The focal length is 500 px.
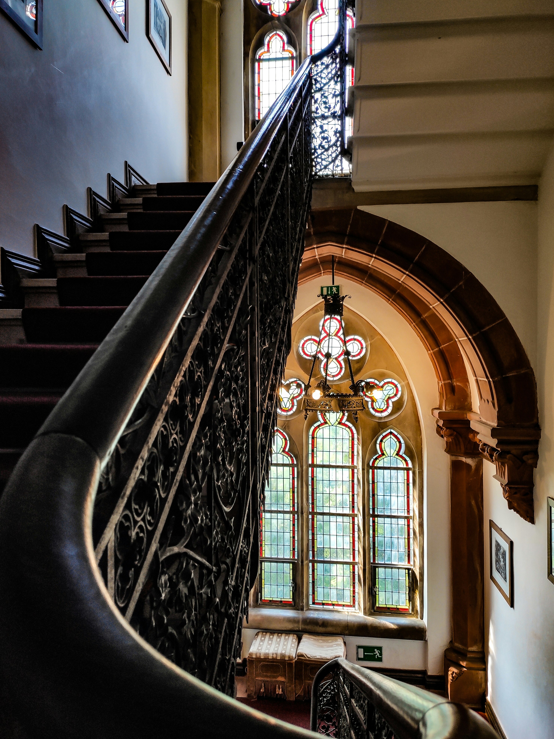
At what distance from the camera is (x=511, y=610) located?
16.4 ft

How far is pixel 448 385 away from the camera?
6247 mm

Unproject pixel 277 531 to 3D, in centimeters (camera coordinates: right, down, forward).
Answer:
(0, 245, 759)

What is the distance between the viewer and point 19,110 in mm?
2789

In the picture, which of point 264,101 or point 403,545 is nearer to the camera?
point 264,101

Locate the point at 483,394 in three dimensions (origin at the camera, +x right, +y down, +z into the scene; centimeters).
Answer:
(187, 23, 456)

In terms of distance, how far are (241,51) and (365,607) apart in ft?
24.2

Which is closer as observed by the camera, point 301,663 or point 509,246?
point 509,246

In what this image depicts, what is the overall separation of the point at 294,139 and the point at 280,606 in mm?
6567

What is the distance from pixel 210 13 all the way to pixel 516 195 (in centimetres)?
411

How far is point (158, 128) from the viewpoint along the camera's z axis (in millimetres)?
4846

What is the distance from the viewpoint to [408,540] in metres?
7.26

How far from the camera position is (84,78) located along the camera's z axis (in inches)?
138

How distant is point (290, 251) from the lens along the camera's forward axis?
111 inches

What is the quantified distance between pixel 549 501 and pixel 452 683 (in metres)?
3.63

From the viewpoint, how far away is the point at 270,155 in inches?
85.9

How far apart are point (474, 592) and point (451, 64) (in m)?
5.79

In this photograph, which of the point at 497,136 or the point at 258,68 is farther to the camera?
the point at 258,68

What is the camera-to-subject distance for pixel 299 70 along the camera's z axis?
3251 mm

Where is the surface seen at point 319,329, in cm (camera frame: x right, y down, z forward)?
(65, -61, 767)

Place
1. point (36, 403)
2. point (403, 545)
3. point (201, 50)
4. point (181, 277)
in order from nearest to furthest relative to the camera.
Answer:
point (181, 277) < point (36, 403) < point (201, 50) < point (403, 545)

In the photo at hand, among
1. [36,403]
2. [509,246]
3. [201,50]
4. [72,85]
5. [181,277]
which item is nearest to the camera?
[181,277]

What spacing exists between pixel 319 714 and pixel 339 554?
4.10m
